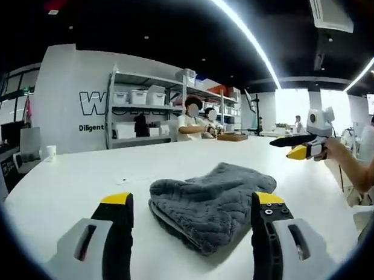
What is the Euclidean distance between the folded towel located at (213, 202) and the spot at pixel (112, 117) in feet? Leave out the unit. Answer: 8.6
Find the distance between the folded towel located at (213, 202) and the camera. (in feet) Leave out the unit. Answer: 0.6
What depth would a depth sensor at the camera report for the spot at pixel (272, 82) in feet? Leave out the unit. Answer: 12.7
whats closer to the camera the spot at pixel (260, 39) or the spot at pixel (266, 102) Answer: spot at pixel (260, 39)
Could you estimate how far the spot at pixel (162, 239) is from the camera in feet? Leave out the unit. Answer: 0.5
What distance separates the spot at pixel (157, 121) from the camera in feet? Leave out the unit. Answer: 9.2
